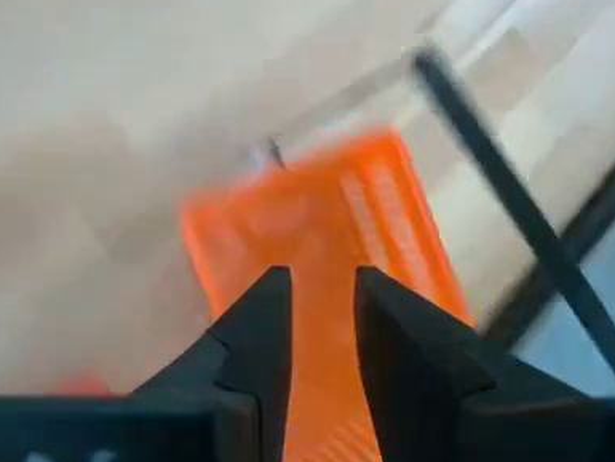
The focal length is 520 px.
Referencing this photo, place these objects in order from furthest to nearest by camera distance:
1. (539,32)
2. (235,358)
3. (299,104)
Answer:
1. (539,32)
2. (299,104)
3. (235,358)

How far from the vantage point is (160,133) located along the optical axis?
298 millimetres

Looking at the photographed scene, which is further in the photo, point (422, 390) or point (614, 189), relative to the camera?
point (614, 189)

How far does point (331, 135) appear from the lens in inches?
13.56

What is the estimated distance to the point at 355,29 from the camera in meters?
0.354

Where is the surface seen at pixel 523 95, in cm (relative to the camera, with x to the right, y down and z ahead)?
(17.1, -10.8, 41.6)

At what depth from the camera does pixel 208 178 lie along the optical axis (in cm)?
30.9

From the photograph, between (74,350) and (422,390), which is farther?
(74,350)

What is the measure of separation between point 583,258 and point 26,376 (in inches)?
16.04

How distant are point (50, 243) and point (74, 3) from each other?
137mm

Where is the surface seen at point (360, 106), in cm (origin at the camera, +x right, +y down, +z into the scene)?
(3.6, -8.6, 35.4)

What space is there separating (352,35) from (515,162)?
0.541 ft

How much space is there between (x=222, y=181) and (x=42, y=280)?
11.7cm

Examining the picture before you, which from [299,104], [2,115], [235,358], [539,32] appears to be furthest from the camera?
[539,32]

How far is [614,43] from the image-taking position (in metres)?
0.461

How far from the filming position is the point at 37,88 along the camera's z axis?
0.270 meters

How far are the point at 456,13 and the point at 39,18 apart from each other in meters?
0.292

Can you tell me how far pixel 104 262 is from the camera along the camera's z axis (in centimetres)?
28.4

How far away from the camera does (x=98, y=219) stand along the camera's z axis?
282 mm

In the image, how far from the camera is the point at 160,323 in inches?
11.63

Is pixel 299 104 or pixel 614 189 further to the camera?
pixel 614 189

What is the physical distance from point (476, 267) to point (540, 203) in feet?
0.272

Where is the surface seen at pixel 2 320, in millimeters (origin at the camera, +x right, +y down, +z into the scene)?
(-162, 48, 262)
